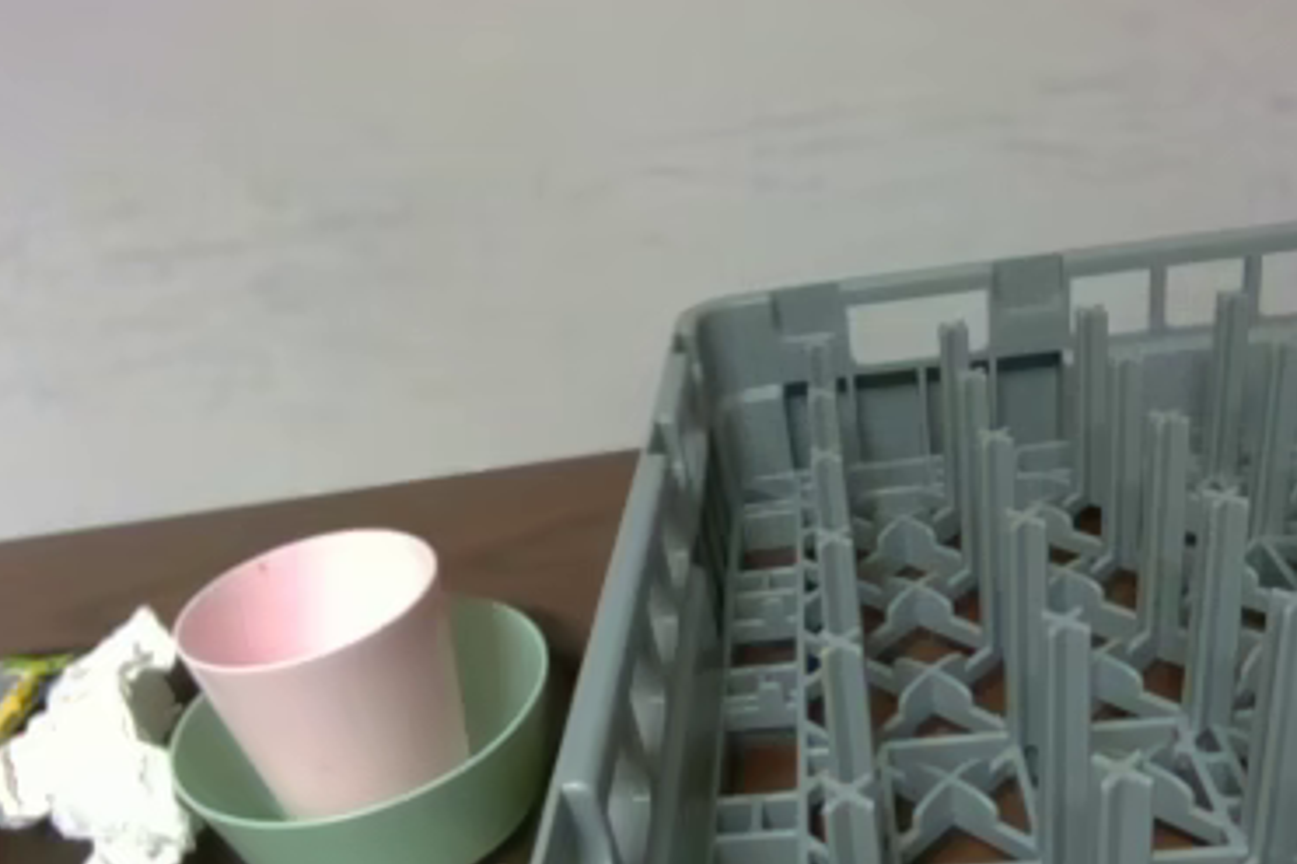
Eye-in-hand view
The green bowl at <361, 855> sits 32cm from the camera.
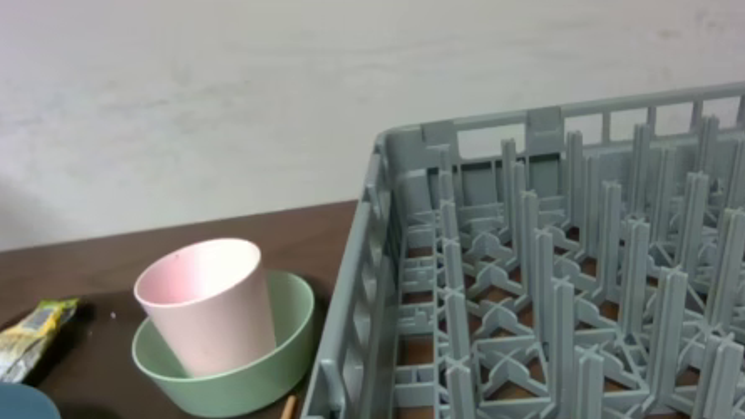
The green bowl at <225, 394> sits 32cm from the camera.
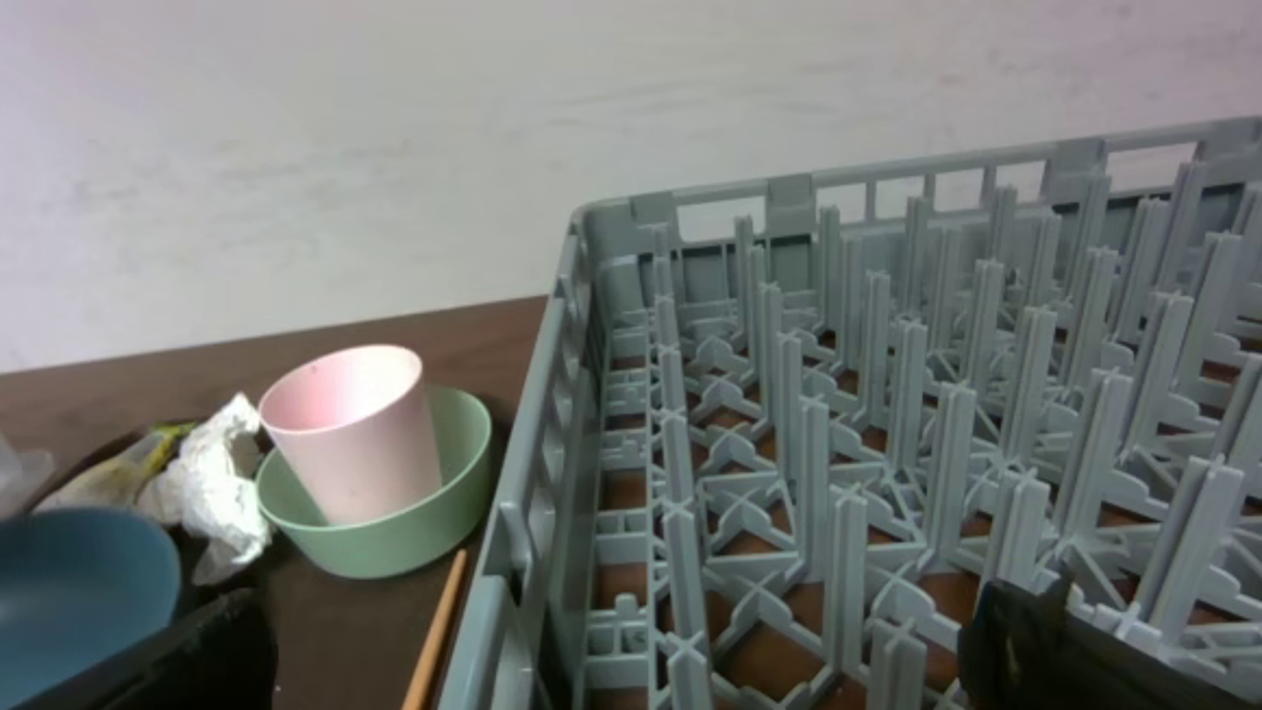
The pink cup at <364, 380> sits 35cm from the camera.
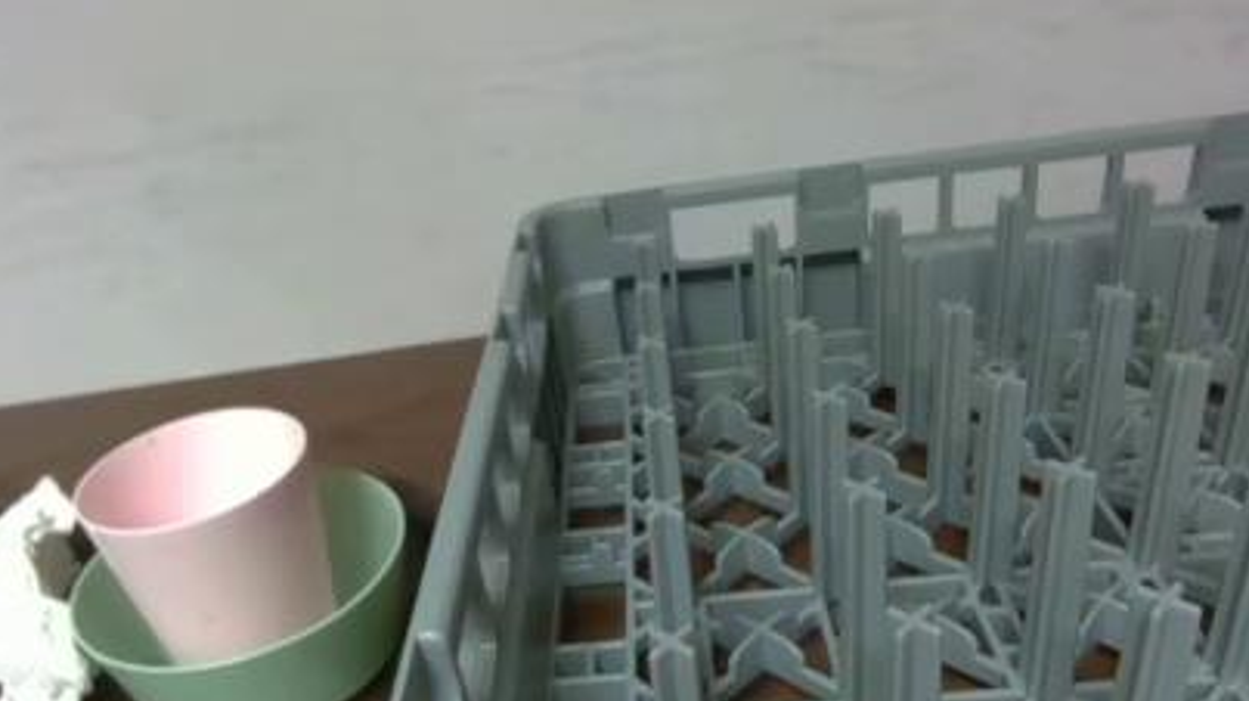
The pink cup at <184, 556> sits 30cm from the camera.
